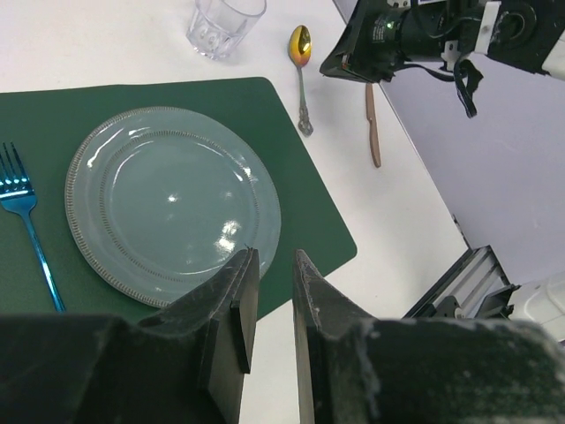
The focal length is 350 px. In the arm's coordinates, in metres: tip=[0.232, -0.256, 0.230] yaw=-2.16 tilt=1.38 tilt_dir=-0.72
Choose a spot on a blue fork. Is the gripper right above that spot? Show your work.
Blue fork: pixel (26, 221)
Going straight down, the gripper lands at: (148, 318)
Gap right in the picture ≈ -0.112 m
Gap up in the picture ≈ 0.066 m
Picture right, in the arm's axes = (cos(yaw), sin(yaw)) = (cos(-2.16), sin(-2.16)) = (-0.556, -0.831)
Picture up, in the arm's axes = (-sin(yaw), cos(yaw)) = (0.831, -0.556)
Move = gap right * picture right + gap up * picture up = -0.112 * (-0.556, -0.831) + 0.066 * (0.831, -0.556) = (0.117, 0.056) m
Goal = tip + move = (0.232, -0.256) + (0.117, 0.056) = (0.349, -0.200) m
Length of the move = sqrt(0.117^2 + 0.056^2) = 0.130 m
Lined up (within 0.02 m)? 0.130 >= 0.02, so no
